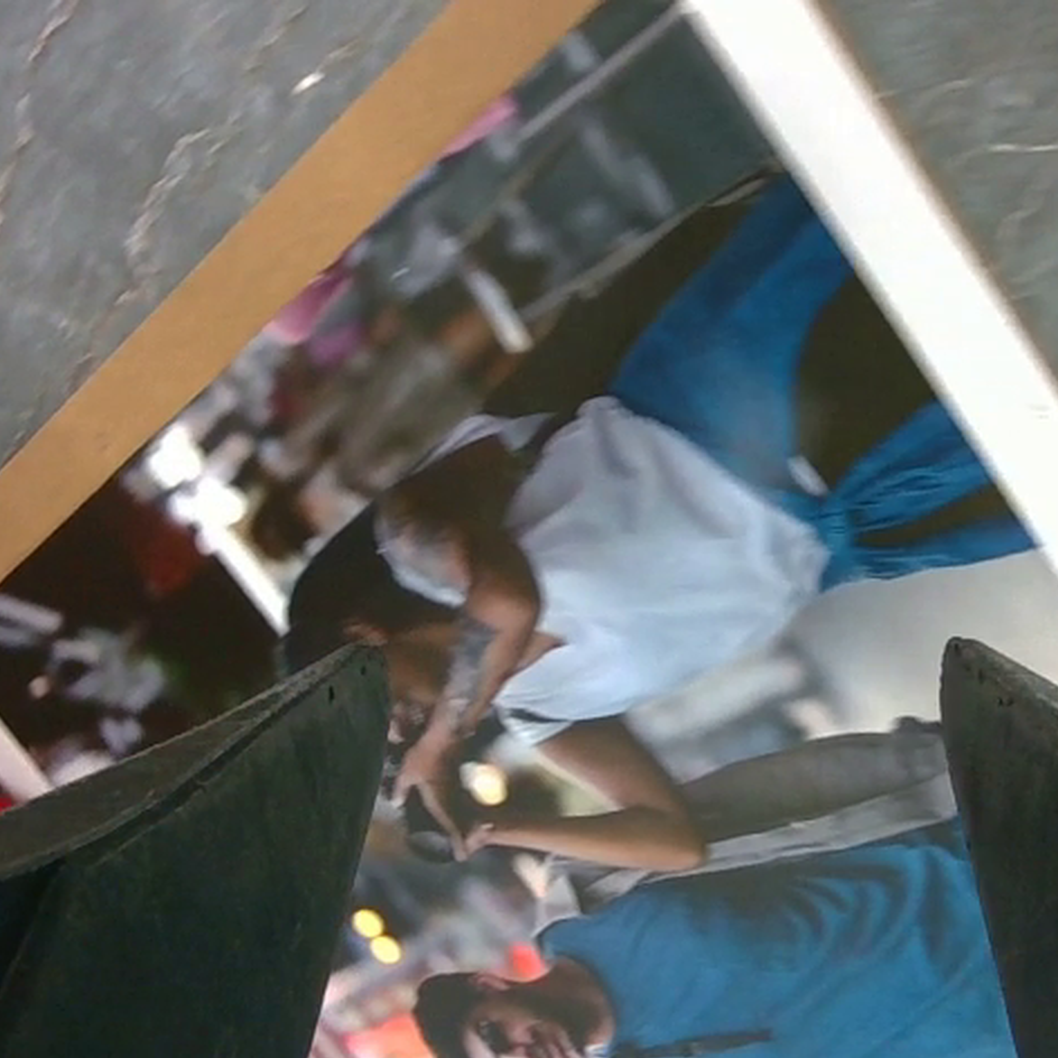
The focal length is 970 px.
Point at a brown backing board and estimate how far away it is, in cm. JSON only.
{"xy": [256, 281], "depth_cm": 20.8}
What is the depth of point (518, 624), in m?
0.21
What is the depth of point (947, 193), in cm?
16.8
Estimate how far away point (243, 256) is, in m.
0.21
